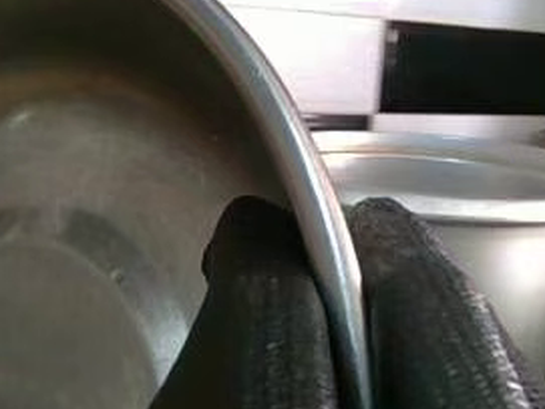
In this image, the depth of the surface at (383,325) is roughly 70 millimetres.
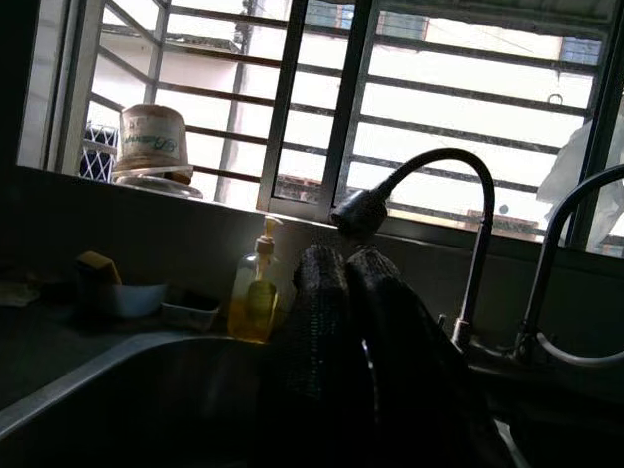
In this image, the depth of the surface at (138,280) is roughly 664 millimetres.
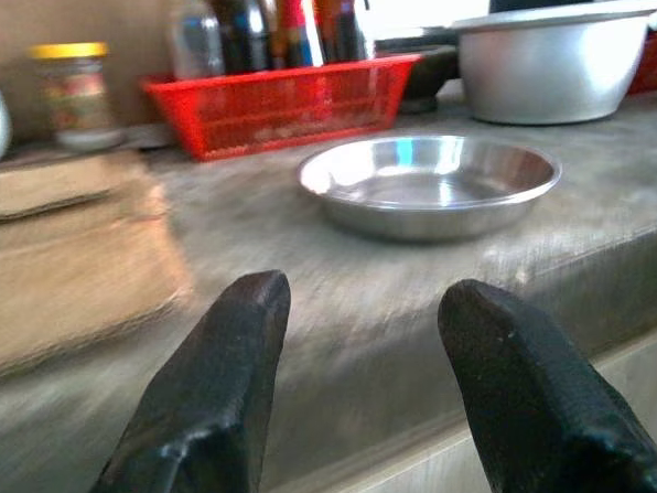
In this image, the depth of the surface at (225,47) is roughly 461 millimetres.
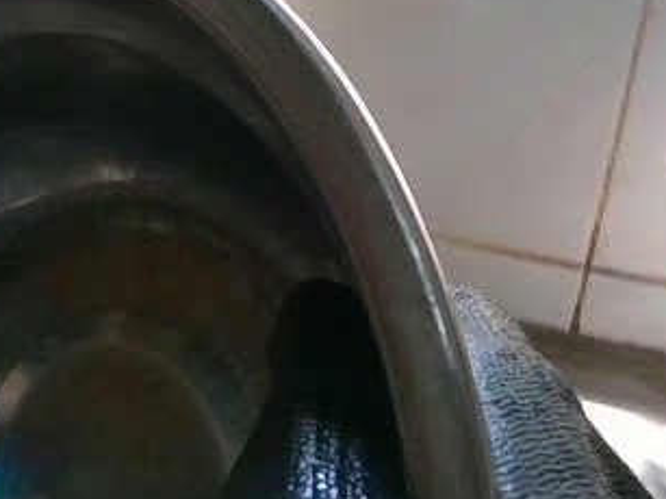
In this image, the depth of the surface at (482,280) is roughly 400 millimetres.
